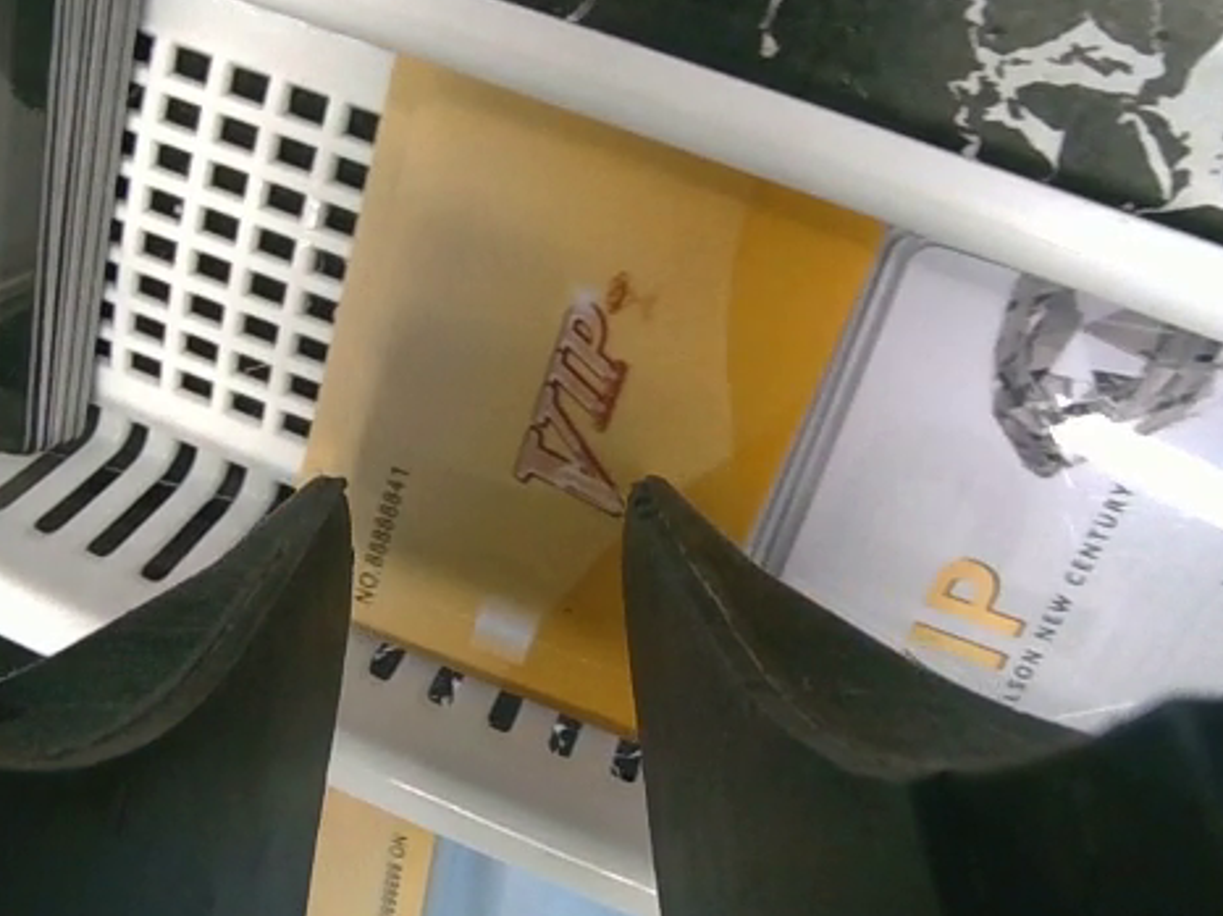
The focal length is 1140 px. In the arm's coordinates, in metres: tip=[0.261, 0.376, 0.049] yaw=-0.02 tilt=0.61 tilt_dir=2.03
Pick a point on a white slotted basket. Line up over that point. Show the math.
White slotted basket: at (43, 539)
Spot straight below the gripper: (500, 474)
Gap right in the picture ≈ -0.072 m
Gap up in the picture ≈ -0.017 m
Picture right, in the arm's axes = (cos(yaw), sin(yaw)) = (cos(-0.02), sin(-0.02)) = (1.000, -0.020)
Picture up, in the arm's axes = (-sin(yaw), cos(yaw)) = (0.020, 1.000)
Move = gap right · picture right + gap up · picture up = -0.072 · (1.000, -0.020) + (-0.017) · (0.020, 1.000) = (-0.072, -0.016) m
New position = tip + move = (0.261, 0.376) + (-0.072, -0.016) = (0.189, 0.360) m
Distance to move = √((-0.072)² + (-0.016)²) = 0.074 m
Lined up already (within 0.02 m)? 0.074 ≥ 0.02, so no
